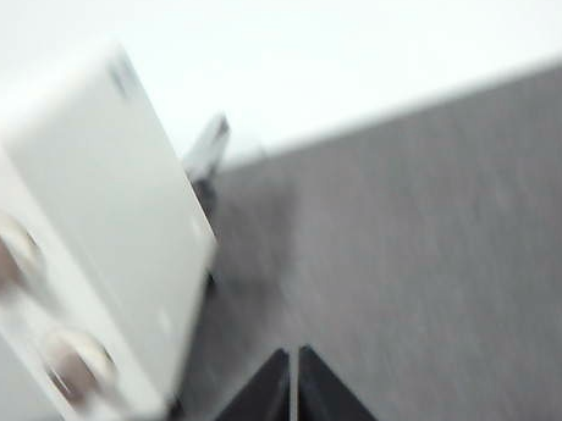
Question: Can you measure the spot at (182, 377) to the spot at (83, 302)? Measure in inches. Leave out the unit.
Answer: 5.1

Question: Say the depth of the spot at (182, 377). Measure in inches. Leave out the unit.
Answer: 15.4

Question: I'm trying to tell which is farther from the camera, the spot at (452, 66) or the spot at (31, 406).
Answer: spot at (452, 66)

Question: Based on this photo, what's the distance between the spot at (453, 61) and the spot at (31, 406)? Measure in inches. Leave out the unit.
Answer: 22.8

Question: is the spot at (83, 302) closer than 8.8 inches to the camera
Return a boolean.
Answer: False

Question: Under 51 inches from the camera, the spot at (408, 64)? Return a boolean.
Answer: True

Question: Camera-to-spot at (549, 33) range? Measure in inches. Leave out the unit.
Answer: 25.7

